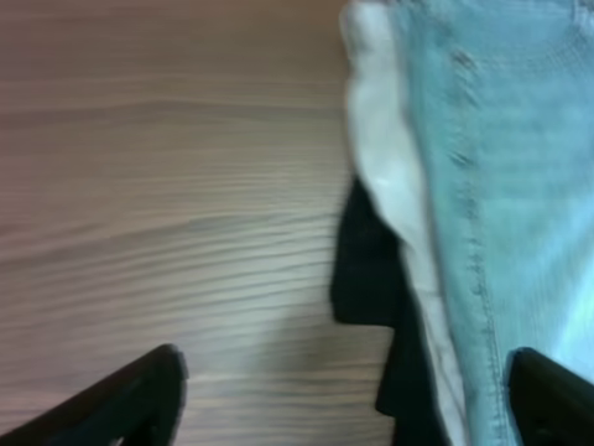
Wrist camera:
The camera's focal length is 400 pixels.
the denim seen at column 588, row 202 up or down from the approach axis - down
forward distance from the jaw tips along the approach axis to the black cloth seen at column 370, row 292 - 7.4 inches
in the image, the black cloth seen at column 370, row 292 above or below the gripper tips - above
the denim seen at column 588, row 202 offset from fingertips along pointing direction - 7.0 inches
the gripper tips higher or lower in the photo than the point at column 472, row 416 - higher
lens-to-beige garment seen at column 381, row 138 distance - 12.0 inches
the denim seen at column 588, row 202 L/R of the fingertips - right
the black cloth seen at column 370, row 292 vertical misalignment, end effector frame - down: 4.3 inches
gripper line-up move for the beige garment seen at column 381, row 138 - right: 1.1 inches; up: 0.1 inches
